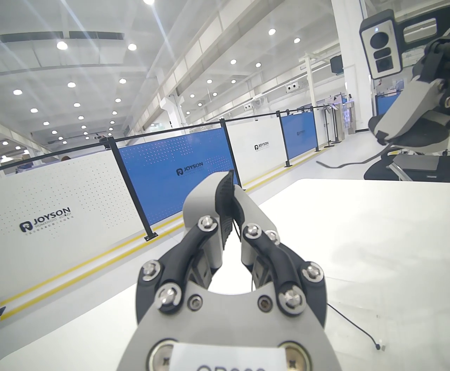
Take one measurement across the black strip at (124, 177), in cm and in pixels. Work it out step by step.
Actual size ≈ 113.5 cm
Opposite edges: (107, 140), (152, 238)
Apparent size = √((152 - 107)² + (238 - 140)²) = 108 px
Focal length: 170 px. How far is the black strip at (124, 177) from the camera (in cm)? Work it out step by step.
Distance = focal length · actual size / apparent size = 170 · 113.5 / 108 = 178.7 cm
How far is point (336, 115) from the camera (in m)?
3.98
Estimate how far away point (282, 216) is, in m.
0.49
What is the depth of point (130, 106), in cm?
573.0
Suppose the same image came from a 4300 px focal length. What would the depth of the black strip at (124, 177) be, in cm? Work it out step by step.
Distance = focal length · actual size / apparent size = 4300 · 113.5 / 108 = 4519.0 cm
